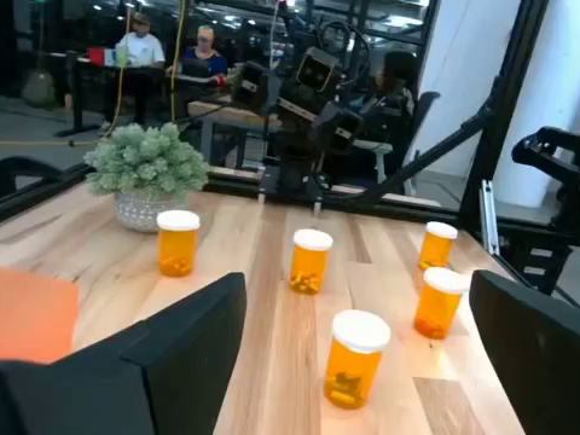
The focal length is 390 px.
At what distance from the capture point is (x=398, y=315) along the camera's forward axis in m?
0.446

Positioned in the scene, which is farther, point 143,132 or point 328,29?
point 328,29

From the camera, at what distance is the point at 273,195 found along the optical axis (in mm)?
749

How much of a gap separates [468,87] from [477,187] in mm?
3662

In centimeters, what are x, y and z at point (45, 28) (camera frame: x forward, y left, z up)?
(451.1, 264.7, 205.9)

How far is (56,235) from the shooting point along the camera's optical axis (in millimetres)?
518

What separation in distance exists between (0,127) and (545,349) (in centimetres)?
500.7

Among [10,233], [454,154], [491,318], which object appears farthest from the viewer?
[454,154]

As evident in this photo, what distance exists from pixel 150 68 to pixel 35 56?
1.551 metres

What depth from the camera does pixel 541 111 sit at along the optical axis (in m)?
3.402

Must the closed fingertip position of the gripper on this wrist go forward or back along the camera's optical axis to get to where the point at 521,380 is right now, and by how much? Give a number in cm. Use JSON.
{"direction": "back", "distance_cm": 3.0}

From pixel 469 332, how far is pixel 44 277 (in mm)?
420

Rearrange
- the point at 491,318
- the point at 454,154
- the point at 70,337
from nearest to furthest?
the point at 491,318 → the point at 70,337 → the point at 454,154

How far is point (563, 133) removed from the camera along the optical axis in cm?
83.9

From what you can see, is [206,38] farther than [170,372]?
Yes

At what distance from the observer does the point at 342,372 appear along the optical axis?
0.998 ft

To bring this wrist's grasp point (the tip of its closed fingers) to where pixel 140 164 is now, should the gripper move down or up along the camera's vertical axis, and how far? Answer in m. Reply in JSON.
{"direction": "up", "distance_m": 0.086}

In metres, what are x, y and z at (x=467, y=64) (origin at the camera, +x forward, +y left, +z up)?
(3.800, -1.791, 1.548)

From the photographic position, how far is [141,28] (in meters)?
4.132

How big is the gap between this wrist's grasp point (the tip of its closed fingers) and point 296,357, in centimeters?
27.8

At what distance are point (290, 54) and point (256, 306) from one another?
0.381 metres

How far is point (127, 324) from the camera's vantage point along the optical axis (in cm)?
37.7

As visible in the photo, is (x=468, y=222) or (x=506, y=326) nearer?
(x=506, y=326)

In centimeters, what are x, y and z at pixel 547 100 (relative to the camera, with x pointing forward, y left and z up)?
(337.1, -237.0, 107.4)

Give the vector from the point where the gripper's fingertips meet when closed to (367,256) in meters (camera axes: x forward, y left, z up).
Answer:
(0.477, -0.098, -0.039)

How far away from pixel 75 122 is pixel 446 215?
15.995ft

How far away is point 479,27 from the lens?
12.106 ft
